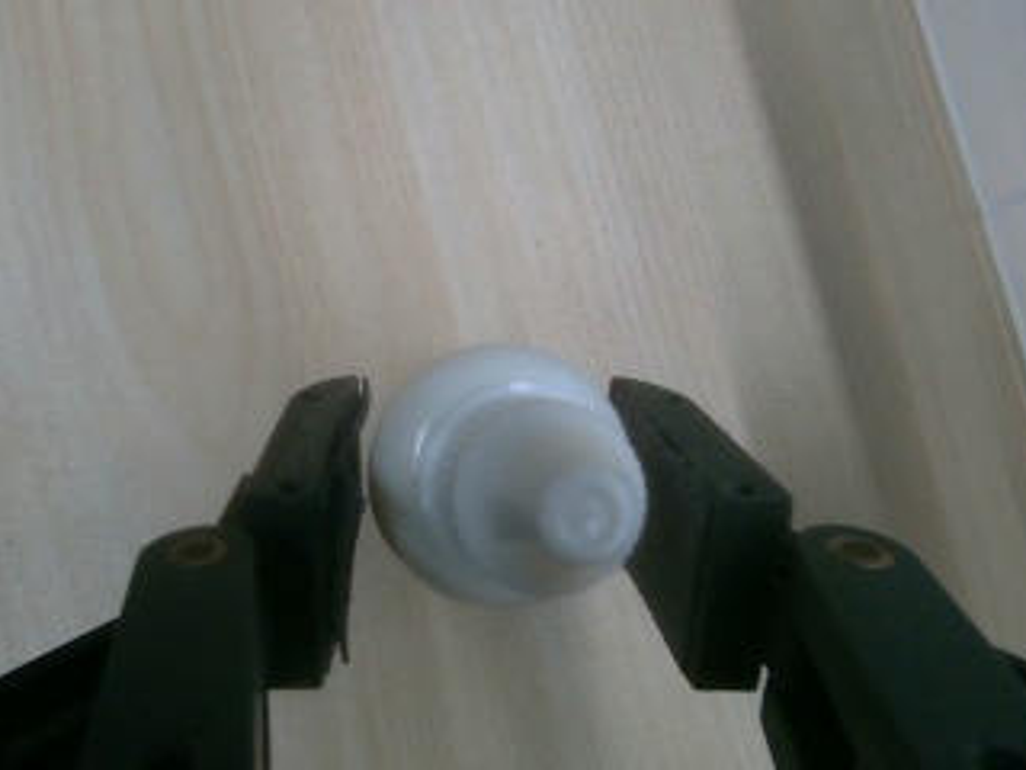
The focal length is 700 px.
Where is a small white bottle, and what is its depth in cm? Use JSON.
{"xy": [504, 473], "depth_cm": 7.6}
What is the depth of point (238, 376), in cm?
12.7
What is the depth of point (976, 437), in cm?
13.2
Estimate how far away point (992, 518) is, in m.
0.131
